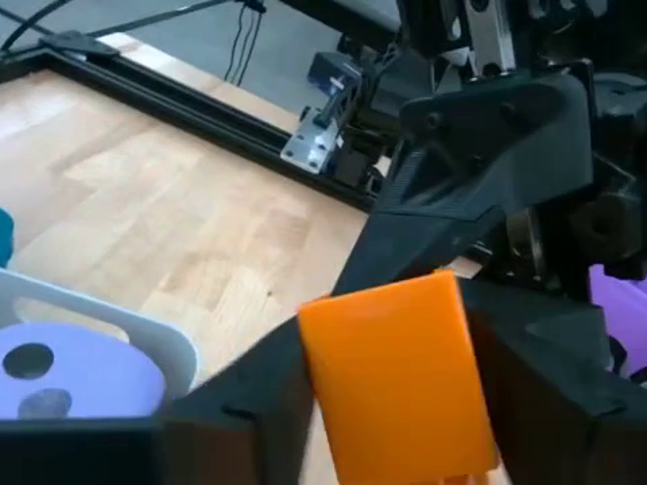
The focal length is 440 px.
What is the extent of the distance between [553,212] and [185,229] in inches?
13.03

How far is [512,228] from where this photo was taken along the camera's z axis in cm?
14.1

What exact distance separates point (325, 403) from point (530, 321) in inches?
2.81

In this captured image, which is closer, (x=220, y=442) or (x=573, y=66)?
(x=220, y=442)

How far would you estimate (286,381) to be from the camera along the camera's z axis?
7.3 cm

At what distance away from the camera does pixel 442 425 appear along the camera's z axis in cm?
8.0

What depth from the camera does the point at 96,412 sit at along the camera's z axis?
0.180m

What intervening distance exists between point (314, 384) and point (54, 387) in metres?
0.147

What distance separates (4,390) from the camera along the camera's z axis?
175mm

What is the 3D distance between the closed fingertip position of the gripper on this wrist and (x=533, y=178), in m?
0.054

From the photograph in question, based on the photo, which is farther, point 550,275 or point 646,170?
point 550,275

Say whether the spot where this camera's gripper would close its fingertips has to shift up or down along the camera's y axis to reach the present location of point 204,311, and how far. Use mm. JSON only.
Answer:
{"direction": "down", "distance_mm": 33}

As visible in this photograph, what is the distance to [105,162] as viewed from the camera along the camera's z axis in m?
0.430

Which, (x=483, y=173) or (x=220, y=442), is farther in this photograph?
(x=483, y=173)

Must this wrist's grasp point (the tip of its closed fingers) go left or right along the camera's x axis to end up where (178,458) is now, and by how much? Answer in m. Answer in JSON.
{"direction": "left", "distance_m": 0.030}

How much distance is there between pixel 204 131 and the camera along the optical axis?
524 mm

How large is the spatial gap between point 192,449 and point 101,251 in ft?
1.134

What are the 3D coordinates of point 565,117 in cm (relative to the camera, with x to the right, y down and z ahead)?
(6.0, -3.1, 10.4)

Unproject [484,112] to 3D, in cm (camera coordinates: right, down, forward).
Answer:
(4.4, -3.5, 11.6)

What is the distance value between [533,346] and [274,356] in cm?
4.8

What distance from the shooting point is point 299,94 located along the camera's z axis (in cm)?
299.4

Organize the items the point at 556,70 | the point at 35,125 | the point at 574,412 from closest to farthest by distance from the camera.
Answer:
the point at 574,412, the point at 556,70, the point at 35,125

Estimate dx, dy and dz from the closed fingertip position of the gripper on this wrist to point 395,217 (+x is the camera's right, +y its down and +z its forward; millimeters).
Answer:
(3, -27, 6)

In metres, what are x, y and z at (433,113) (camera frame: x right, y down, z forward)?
(0.033, -0.038, 0.128)

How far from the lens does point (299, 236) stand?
1.492 ft

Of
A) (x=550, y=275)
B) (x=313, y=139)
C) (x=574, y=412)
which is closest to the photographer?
(x=574, y=412)

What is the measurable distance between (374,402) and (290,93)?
3064 millimetres
